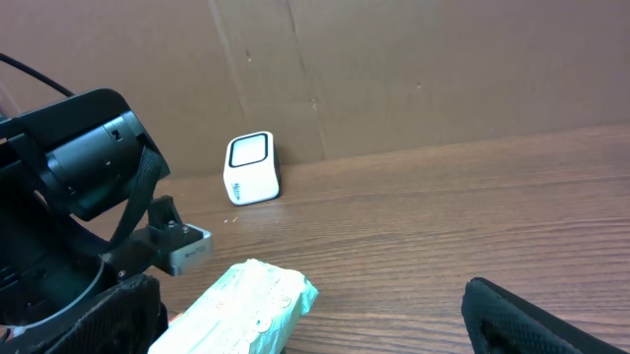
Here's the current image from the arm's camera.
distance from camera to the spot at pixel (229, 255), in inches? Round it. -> 17 inches
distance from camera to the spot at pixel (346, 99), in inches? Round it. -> 23 inches
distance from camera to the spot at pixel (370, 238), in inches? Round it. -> 16 inches
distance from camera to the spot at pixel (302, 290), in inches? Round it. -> 8 inches
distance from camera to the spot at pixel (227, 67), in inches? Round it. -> 24 inches
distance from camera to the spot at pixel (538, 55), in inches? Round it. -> 19 inches
